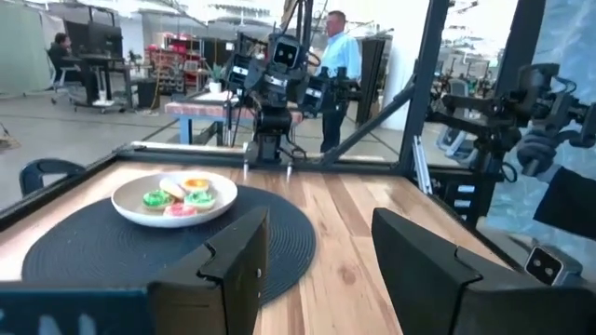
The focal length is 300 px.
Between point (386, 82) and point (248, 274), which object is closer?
point (248, 274)

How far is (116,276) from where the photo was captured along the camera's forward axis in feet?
1.140

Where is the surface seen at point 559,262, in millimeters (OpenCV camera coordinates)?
(325, 115, 374)

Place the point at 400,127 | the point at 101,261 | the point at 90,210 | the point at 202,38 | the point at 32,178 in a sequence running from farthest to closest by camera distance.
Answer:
the point at 202,38 → the point at 400,127 → the point at 32,178 → the point at 90,210 → the point at 101,261

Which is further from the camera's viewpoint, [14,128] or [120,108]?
[120,108]

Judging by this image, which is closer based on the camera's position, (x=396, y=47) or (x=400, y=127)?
(x=400, y=127)

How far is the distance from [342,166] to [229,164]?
291 millimetres

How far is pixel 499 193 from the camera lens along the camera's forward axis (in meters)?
2.626

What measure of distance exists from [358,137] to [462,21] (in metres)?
4.430

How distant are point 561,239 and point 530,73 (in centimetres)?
241.0

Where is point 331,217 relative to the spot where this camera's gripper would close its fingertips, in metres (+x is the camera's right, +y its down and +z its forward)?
(0.048, 0.065, 0.438)

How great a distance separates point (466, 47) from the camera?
415.1 cm

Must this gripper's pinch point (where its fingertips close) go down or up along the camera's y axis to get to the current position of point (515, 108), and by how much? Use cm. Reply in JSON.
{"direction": "up", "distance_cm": 16.5}

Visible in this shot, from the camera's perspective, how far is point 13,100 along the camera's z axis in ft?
15.748

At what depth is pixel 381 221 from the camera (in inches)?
3.88

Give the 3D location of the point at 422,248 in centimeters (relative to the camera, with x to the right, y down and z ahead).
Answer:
(3.0, 1.9, 7.4)

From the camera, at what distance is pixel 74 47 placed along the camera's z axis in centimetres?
429.1

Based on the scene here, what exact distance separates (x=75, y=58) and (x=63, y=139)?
158.6 centimetres

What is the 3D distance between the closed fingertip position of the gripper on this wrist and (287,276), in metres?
0.290

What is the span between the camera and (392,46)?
4.524m

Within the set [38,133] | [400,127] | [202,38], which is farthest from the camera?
[202,38]

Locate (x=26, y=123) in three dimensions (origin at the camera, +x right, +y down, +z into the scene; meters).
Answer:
(-3.580, -0.624, 3.911)

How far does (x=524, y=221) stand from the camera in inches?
103.67

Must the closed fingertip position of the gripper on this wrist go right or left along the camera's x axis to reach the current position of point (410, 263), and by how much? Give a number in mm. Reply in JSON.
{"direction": "right", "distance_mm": 19}

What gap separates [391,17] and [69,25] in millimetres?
4603

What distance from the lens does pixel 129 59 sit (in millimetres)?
4535

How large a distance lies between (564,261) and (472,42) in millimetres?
4645
